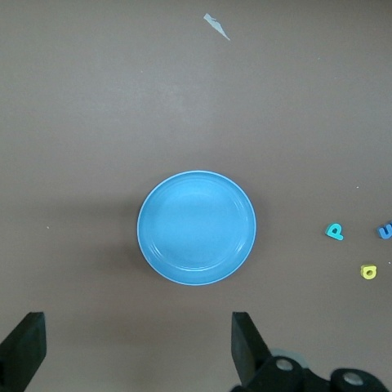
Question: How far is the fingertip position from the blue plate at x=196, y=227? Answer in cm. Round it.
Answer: approximately 38 cm

